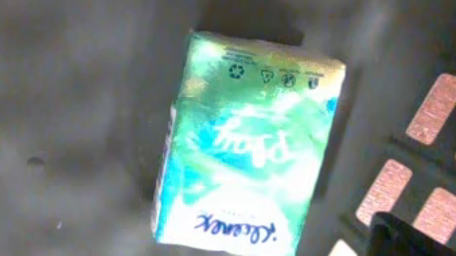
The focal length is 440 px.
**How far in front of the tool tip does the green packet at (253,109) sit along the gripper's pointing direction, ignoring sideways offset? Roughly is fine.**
5 cm

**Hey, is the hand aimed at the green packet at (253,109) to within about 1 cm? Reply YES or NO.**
NO

